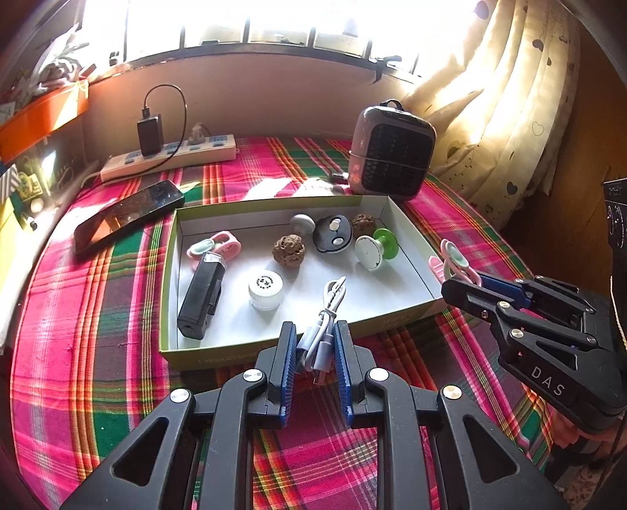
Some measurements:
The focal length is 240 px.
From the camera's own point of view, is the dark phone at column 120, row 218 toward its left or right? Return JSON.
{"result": "left"}
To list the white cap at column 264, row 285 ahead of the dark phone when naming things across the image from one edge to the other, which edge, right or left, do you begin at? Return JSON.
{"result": "right"}
